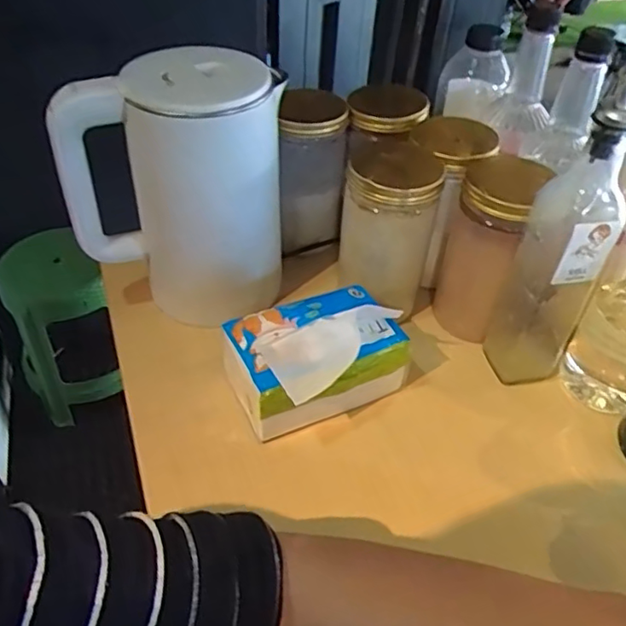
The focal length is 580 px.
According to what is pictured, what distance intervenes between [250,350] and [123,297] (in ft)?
0.740

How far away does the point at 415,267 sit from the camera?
57.9cm

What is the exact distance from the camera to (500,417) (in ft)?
1.745

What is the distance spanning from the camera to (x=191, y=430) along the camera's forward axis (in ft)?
1.707

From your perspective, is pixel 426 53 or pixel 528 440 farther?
pixel 426 53

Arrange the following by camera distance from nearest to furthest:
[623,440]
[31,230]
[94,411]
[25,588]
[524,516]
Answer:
[25,588] → [524,516] → [623,440] → [31,230] → [94,411]

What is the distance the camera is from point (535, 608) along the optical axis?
327mm

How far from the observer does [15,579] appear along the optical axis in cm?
23.3

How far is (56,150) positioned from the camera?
1.657 feet

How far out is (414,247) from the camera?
1.821ft

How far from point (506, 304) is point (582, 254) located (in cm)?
10.3

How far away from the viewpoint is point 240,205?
55.3 cm

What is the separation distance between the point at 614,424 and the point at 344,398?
25.7 centimetres

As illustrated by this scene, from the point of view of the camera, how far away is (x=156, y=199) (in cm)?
56.6

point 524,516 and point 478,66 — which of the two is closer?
point 524,516

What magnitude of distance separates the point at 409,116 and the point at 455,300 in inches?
7.85

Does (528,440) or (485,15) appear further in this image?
(485,15)

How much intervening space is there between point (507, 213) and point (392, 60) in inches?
10.58

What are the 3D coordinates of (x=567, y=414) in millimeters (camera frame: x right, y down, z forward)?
(238, 95, 541)

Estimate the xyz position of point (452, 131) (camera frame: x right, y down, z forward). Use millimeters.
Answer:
(139, -180, 576)

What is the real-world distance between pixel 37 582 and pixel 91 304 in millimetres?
1267

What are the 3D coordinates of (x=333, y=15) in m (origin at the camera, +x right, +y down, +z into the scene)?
(0.060, -0.853, 1.661)

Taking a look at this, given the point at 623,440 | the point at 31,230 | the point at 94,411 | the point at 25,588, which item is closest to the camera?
the point at 25,588
